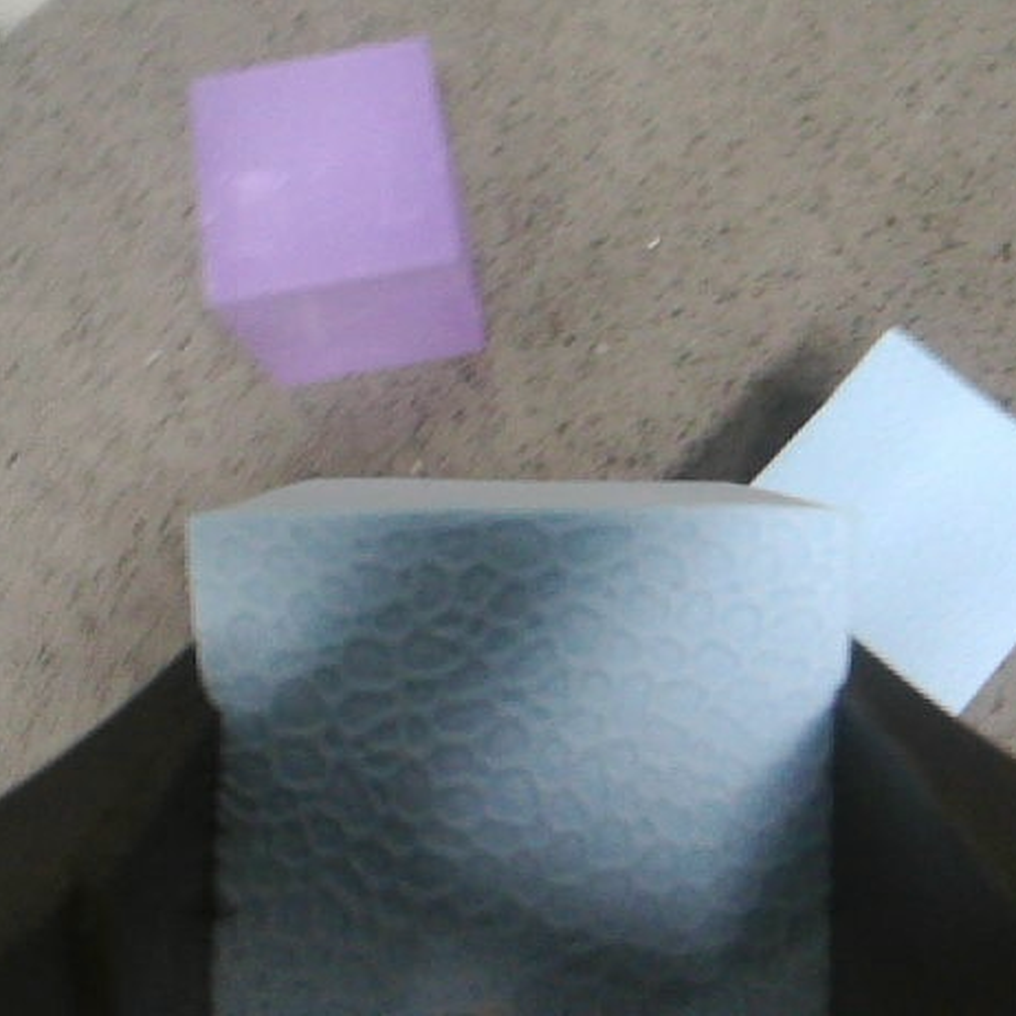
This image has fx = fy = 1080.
Operator: What's the minimum gripper opening that fits around the large purple cube in millimeters? No need to be exact. Number only.
Robot: 60
